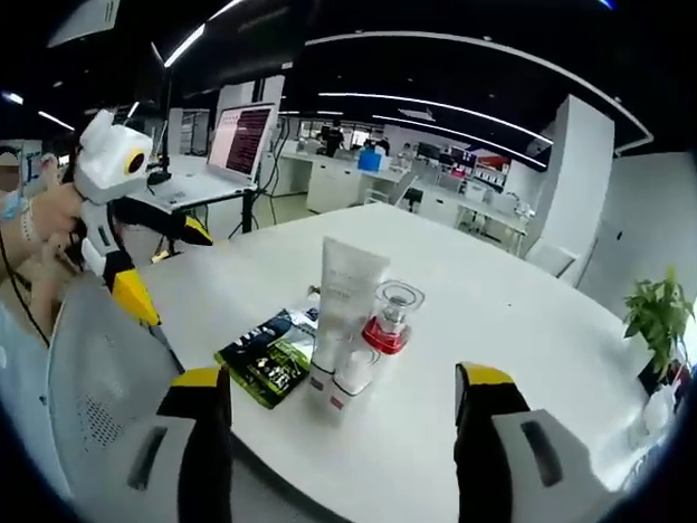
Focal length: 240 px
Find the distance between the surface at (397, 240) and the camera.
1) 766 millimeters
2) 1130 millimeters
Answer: 1
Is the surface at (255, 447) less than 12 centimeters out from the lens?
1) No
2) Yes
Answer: 1
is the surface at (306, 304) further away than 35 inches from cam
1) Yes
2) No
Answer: 2
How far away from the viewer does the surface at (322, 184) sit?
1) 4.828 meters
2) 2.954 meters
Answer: 2
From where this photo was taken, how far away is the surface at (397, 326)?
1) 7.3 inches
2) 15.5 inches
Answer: 1
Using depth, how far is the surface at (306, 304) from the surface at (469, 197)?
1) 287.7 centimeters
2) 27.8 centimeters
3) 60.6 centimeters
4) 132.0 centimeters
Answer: 1
